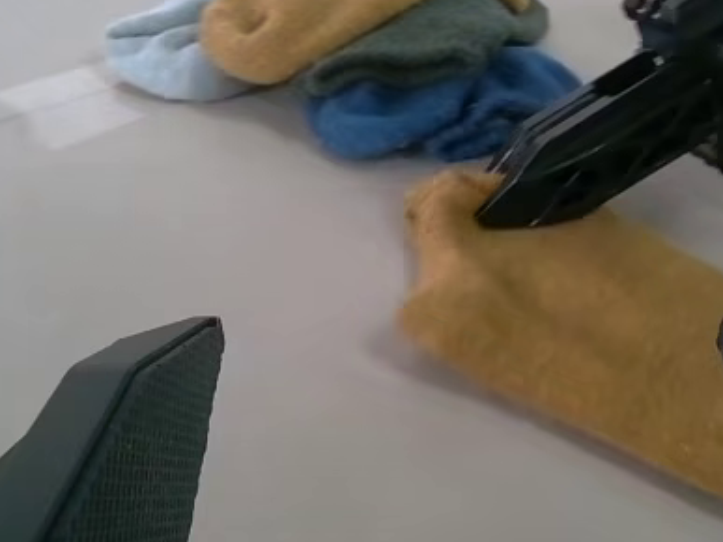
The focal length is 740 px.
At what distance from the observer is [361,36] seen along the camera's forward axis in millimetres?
284

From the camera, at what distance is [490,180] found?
226mm

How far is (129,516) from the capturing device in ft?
0.24

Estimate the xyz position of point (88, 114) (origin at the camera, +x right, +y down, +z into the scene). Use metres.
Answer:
(-0.106, -0.061, 0.295)

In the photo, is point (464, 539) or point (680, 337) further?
point (680, 337)

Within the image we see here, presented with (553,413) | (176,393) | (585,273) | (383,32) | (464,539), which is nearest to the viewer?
(176,393)

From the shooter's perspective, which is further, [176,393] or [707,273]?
[707,273]

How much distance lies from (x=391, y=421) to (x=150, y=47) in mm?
210

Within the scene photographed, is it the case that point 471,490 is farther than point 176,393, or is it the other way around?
point 471,490

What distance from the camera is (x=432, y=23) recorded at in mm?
279

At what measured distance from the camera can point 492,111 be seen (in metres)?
0.26

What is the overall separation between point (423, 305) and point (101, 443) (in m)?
0.13

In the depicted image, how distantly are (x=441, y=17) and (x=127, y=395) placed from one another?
0.793 feet

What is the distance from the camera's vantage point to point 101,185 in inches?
10.03

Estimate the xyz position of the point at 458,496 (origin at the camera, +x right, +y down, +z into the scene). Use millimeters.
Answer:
(21, 48, 155)

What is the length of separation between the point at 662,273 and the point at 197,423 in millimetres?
157

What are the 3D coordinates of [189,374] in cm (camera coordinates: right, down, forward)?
(-2.1, 1.3, 9.0)

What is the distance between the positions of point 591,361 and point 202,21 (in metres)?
0.21

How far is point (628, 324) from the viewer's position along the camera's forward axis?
188 millimetres

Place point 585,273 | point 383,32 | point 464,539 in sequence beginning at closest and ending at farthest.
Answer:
point 464,539 < point 585,273 < point 383,32

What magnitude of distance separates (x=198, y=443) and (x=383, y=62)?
204mm

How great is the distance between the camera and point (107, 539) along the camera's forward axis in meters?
0.07

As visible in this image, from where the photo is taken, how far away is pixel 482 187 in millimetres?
224
